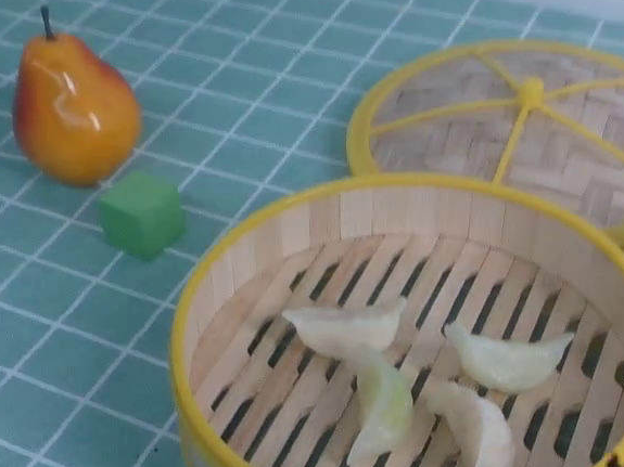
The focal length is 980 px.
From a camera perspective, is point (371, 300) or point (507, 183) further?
point (507, 183)

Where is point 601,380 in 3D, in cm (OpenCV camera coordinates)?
(13.4, 6.9, 46.3)

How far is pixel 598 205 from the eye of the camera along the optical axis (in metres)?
0.564

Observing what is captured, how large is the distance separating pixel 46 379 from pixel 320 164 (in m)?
0.233

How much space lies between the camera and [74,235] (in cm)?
60.5

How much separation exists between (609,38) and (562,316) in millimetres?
321

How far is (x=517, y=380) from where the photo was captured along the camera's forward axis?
45.1cm

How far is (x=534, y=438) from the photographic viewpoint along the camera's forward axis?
1.472 feet

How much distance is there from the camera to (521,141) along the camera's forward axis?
0.596 metres

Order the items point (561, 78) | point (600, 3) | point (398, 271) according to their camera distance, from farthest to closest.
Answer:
1. point (600, 3)
2. point (561, 78)
3. point (398, 271)

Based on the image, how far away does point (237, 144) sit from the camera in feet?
2.195

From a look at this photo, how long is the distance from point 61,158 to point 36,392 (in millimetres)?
170

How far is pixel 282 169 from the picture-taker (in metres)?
0.645

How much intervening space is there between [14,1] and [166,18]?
14.3 centimetres

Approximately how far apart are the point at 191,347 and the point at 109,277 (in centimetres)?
12.8

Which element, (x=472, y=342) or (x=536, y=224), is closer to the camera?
(x=472, y=342)

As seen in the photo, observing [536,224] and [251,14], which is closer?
[536,224]

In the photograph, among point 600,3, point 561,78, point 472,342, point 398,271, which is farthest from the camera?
point 600,3

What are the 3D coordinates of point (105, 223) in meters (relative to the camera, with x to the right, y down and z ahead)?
(-0.123, -0.006, 0.584)

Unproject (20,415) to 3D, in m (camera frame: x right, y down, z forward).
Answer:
(-0.151, 0.094, 0.498)

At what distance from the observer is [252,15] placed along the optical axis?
31.52 inches

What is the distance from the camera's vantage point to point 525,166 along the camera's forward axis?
58.2 cm

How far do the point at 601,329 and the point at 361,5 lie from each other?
0.398 metres
